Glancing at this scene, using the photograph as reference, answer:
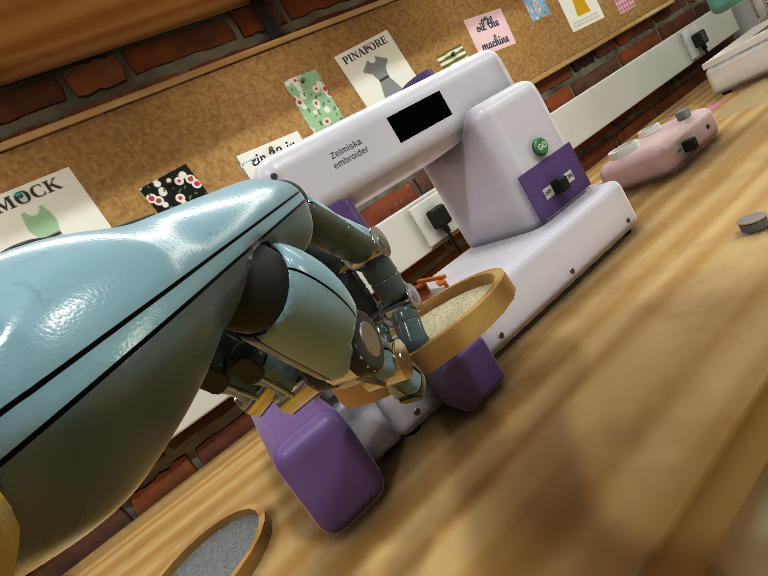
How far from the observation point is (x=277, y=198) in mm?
128

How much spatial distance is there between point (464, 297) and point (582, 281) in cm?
24.7

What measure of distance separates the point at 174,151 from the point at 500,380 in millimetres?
606

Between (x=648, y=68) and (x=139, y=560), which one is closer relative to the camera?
(x=139, y=560)

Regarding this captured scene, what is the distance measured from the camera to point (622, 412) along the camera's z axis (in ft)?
0.840

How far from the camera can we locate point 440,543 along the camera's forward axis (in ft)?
0.804

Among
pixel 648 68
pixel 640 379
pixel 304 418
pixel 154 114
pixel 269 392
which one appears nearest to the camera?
pixel 269 392

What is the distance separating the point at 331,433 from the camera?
11.68 inches

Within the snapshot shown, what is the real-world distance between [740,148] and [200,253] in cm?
72.5

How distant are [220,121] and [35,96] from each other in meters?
0.251

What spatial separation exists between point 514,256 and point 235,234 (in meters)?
0.381

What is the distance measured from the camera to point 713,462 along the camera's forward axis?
0.198 metres

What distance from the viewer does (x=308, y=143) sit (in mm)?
406

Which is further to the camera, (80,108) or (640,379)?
(80,108)

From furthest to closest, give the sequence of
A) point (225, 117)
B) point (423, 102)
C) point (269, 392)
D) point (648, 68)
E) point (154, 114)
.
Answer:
point (648, 68), point (225, 117), point (154, 114), point (423, 102), point (269, 392)

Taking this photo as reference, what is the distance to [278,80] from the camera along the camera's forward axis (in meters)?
0.730

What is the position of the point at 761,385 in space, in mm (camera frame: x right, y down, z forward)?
(202, 52, 220)

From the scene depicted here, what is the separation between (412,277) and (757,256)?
556mm

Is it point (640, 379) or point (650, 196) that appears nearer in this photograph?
point (640, 379)

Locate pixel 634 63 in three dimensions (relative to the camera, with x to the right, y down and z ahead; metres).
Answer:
(0.660, -0.592, 1.082)

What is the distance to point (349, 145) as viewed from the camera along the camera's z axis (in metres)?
0.417

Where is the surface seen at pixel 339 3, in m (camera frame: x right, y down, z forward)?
(-0.088, -0.560, 0.809)

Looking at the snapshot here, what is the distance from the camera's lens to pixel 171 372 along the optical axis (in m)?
0.067
